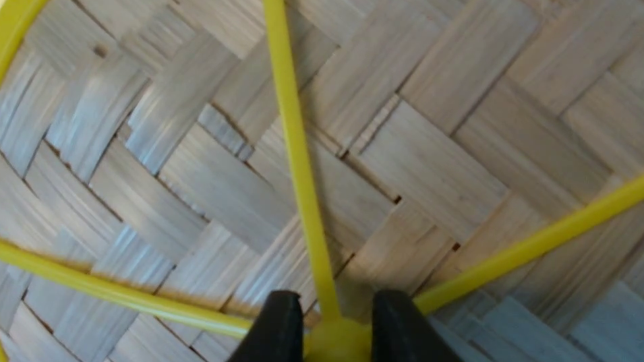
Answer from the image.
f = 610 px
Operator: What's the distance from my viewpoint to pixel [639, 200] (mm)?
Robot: roughly 103 millimetres
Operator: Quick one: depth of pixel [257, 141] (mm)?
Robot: roughly 114 millimetres
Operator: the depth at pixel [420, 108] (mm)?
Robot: roughly 107 millimetres
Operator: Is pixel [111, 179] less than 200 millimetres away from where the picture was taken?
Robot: yes
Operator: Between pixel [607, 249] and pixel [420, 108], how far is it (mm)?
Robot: roughly 41 millimetres
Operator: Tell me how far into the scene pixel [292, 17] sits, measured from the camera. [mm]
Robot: roughly 109 millimetres
